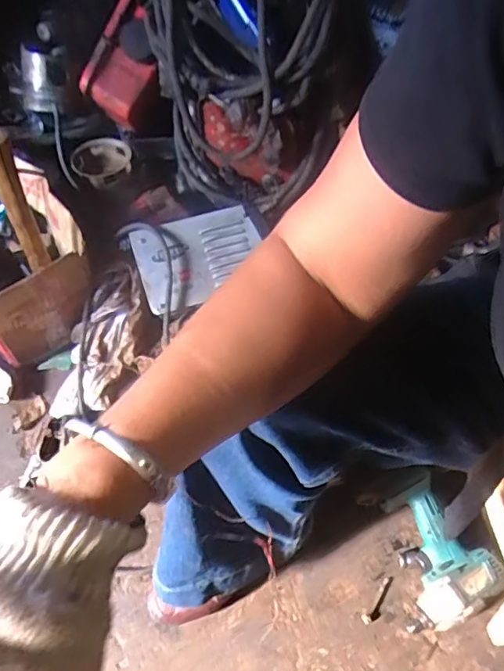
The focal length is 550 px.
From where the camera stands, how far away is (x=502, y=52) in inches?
7.88

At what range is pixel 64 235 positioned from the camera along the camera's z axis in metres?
0.970

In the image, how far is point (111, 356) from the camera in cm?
91.9

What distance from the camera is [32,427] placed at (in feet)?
2.903

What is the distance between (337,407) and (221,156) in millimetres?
729

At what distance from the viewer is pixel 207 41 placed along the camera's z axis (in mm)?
898

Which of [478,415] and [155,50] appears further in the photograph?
[155,50]

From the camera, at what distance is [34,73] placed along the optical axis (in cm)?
107.4

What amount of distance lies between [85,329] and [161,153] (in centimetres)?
38.4

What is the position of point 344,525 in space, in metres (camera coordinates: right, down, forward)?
(0.132, 0.271, 0.754)

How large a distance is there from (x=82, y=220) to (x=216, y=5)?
38.2 centimetres

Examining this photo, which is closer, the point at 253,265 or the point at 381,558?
the point at 253,265

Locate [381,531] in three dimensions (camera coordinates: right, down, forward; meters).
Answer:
(0.186, 0.281, 0.754)

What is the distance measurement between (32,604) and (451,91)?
253 mm

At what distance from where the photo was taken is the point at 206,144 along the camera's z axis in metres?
1.028

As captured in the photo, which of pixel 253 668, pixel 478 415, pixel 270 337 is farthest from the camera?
pixel 253 668

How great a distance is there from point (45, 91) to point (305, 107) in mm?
503

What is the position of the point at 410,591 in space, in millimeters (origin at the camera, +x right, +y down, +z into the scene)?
(216, 349, 705)

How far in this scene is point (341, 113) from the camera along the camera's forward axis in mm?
987

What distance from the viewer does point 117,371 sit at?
91.8cm

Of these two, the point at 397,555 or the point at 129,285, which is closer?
the point at 397,555

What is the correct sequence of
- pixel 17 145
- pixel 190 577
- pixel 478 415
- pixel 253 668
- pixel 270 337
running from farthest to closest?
pixel 17 145 > pixel 253 668 > pixel 190 577 > pixel 478 415 > pixel 270 337

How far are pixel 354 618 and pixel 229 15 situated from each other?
0.850 meters
